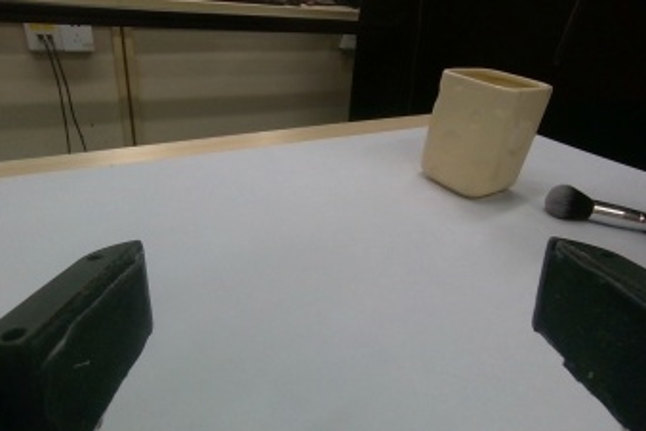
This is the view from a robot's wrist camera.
Q1. How much is the distance from the powder brush seen at (627, 218) to the cup seen at (484, 130)?
A1. 0.156 meters

Q2. I'm about to grab the cup. How wide is it?
A2. 0.095 meters

